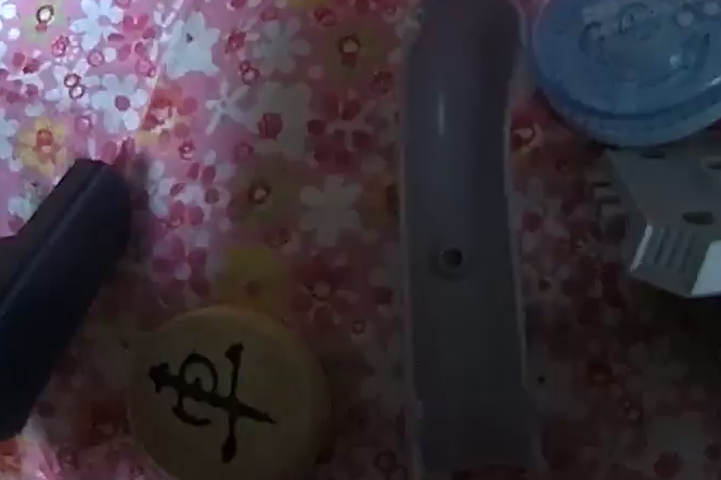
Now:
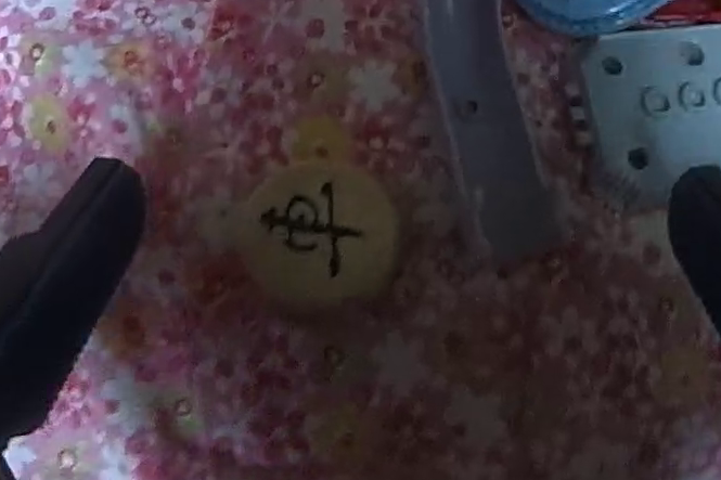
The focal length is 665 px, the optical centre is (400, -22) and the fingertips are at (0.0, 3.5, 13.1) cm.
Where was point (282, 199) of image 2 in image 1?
[179, 354]
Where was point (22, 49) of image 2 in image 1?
out of view
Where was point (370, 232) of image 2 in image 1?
[280, 415]
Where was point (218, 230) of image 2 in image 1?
[117, 362]
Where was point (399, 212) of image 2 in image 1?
[332, 386]
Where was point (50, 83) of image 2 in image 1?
out of view
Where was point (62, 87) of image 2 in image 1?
out of view
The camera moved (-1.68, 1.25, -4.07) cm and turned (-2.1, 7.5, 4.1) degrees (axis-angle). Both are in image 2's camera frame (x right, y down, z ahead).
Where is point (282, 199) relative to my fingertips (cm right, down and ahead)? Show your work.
In image 1: (179, 354)
Lens distortion: too large to triangulate
Depth by eye ~ 12.1 cm
Right of the camera ~ -2.3 cm
Down from the camera ~ 4.2 cm
Offset = (right, down, depth) - fingertips = (-2.3, 4.2, 12.1) - (0.0, 3.5, 13.1) = (-2.3, 0.7, -1.0) cm
If I closed now, would that point be between the fingertips? maybe
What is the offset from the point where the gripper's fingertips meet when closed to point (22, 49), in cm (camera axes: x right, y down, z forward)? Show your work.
In image 1: out of view, so can't triangulate
Depth by eye ~ 14.1 cm
Right of the camera ~ -9.1 cm
Down from the camera ~ 1.7 cm
Offset = (right, down, depth) - fingertips = (-9.1, 1.7, 14.1) - (0.0, 3.5, 13.1) = (-9.1, -1.8, 1.0) cm
If I closed now, would that point be between the fingertips? no
